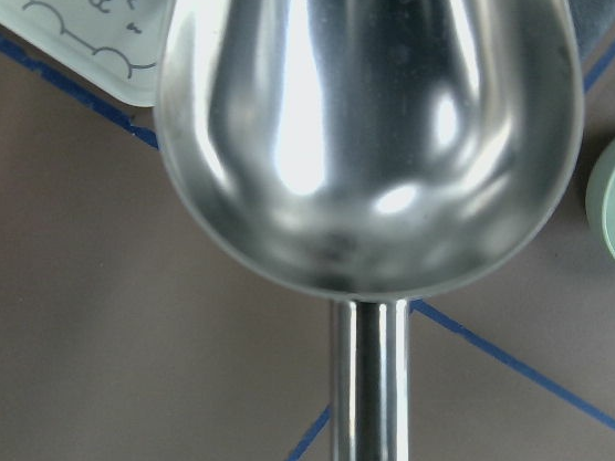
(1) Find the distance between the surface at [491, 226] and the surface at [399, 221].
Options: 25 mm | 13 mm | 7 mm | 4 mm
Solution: 25 mm
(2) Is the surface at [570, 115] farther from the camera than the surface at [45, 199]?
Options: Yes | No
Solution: No
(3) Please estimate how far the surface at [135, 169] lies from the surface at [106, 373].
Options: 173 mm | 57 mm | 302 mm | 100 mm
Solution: 173 mm
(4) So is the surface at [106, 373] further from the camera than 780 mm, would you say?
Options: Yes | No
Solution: No
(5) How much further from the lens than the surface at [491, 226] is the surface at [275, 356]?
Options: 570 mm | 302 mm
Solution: 302 mm
